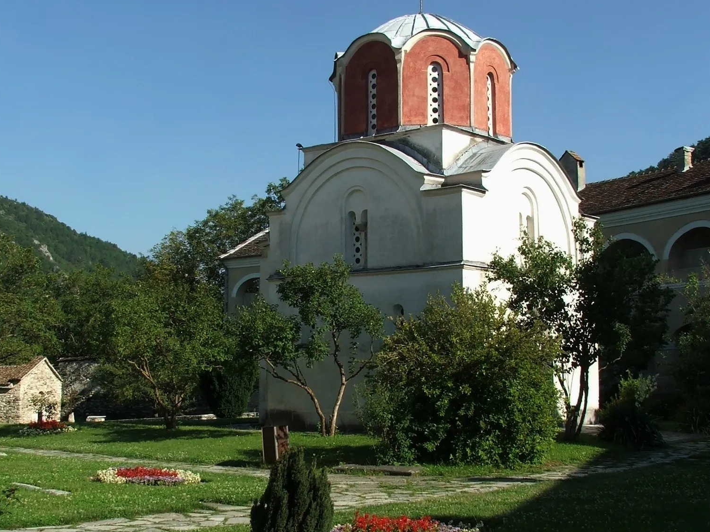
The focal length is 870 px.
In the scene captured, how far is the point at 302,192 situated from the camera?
2217 cm

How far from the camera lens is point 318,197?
21925mm

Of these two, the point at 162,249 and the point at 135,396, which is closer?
the point at 135,396

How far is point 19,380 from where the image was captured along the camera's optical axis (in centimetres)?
2994

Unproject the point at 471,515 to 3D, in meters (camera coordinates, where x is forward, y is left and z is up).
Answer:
(8.74, -1.16, -2.49)

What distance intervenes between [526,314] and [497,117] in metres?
7.42

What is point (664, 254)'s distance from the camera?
28.6 meters

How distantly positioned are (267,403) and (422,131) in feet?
25.8

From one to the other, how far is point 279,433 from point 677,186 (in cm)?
2007

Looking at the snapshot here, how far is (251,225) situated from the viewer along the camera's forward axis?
40829mm

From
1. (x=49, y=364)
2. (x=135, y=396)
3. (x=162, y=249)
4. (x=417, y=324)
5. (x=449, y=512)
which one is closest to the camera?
(x=449, y=512)

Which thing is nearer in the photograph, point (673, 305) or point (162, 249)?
point (673, 305)

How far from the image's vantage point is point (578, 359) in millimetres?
16997

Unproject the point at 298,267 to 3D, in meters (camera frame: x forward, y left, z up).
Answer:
(18.55, 1.21, -0.04)

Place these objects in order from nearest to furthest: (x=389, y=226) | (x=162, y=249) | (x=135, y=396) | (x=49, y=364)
(x=389, y=226) < (x=135, y=396) < (x=49, y=364) < (x=162, y=249)

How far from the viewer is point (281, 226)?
892 inches

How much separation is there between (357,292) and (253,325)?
2.41 m

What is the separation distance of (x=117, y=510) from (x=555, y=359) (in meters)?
9.12

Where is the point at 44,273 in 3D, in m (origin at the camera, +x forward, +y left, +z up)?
(47.29, 16.87, -0.38)

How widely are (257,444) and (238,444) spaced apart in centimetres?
42

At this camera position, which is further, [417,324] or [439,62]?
[439,62]

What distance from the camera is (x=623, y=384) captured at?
19702mm

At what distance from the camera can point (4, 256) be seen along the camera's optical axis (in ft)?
134
